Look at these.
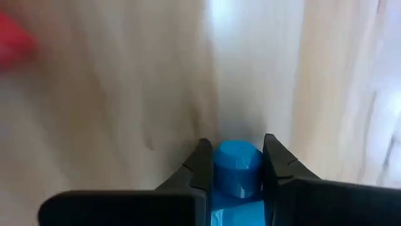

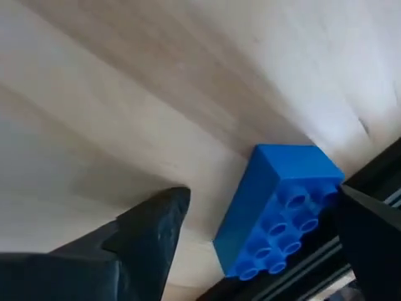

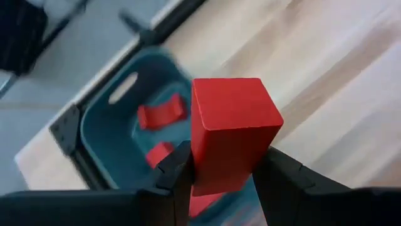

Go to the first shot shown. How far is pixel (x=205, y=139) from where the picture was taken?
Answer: 105 mm
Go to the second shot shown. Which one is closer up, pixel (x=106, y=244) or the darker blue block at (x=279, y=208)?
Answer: pixel (x=106, y=244)
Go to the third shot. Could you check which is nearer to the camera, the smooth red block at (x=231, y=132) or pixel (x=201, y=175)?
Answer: the smooth red block at (x=231, y=132)
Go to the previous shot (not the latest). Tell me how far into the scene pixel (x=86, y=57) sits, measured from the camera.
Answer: 66 mm
